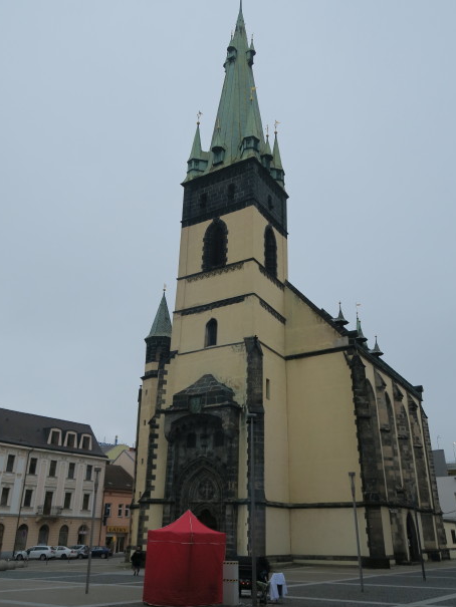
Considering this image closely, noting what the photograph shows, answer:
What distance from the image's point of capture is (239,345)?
30031 millimetres

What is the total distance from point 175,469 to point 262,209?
55.2 ft

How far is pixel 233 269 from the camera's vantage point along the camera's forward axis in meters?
32.6

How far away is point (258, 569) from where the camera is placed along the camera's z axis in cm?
1813

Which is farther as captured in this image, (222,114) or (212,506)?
(222,114)

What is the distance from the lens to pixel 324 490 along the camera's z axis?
28466 millimetres

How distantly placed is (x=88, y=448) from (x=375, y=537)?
36.3m

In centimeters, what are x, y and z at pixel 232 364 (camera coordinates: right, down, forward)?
(25, 338, 2987)

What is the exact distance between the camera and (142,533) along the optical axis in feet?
92.4

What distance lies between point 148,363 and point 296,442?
45.1ft

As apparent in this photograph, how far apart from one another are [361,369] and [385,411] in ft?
18.7

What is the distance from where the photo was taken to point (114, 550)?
2272 inches

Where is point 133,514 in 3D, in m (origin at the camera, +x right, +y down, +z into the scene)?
(-6.35, 14.10, 36.24)

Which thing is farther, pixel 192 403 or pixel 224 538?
pixel 192 403

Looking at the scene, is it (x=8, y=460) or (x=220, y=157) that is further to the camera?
(x=8, y=460)

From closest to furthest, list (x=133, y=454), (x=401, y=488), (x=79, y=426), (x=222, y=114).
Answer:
(x=401, y=488)
(x=222, y=114)
(x=79, y=426)
(x=133, y=454)

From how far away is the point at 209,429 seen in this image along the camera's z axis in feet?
92.4

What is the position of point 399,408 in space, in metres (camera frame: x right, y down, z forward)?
(12.19, 7.50, 38.47)

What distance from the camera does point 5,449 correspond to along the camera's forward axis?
46315 mm

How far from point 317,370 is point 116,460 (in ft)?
157

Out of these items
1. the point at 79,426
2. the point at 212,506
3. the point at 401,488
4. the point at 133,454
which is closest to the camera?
the point at 212,506

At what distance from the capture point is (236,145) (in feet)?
123

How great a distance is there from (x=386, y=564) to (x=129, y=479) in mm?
43506
